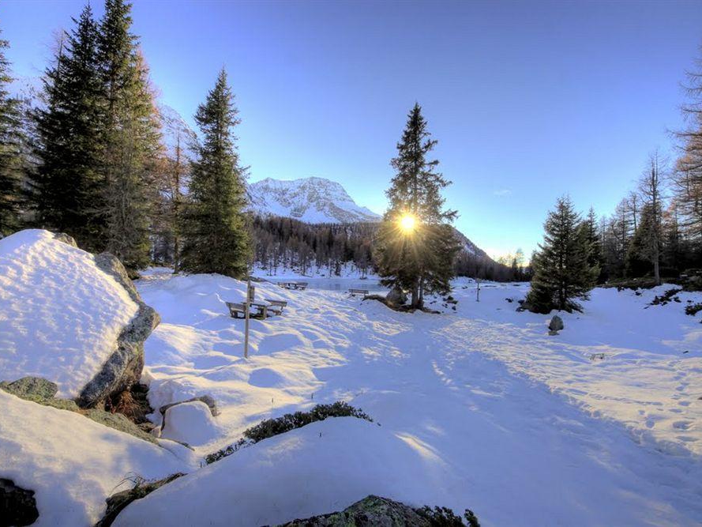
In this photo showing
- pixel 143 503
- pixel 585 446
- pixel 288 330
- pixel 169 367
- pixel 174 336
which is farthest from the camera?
pixel 288 330

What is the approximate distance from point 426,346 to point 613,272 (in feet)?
129

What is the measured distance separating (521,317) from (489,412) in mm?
16789

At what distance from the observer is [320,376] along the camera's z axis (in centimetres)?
835

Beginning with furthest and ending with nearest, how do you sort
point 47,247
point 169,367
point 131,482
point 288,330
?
1. point 288,330
2. point 169,367
3. point 47,247
4. point 131,482

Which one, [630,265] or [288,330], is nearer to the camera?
[288,330]

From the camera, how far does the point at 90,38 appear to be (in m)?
18.0

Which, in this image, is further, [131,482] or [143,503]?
[131,482]

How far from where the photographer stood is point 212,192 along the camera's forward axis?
19163mm

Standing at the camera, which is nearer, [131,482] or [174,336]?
[131,482]

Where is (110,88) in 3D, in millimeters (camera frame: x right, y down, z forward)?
(-13245, -9728, 18107)

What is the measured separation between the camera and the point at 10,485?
2358 mm

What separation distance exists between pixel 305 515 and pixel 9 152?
20.8 meters

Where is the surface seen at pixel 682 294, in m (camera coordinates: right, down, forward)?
(18.29, 1.69, 16.56)

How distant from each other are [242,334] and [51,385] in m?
6.88

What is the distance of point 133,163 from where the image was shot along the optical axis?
626 inches

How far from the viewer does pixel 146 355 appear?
798 cm

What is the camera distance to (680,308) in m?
15.2

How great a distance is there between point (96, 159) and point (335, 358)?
1601 centimetres

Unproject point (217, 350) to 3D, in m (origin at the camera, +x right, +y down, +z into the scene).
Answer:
(-3.93, 2.58, 9.56)

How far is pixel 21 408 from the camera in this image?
3.23 meters

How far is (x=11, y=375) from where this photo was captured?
4.19 m

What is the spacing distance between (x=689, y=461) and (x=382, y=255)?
17.1 meters
